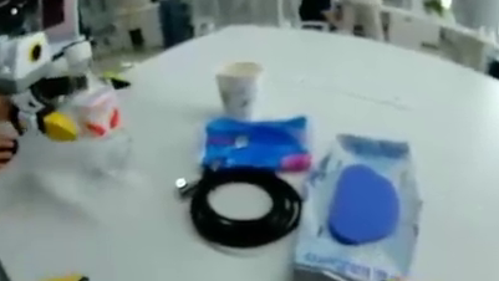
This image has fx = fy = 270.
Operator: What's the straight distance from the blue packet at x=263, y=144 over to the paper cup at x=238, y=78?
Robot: About 99 mm.
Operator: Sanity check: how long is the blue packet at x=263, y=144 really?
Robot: About 126 mm.
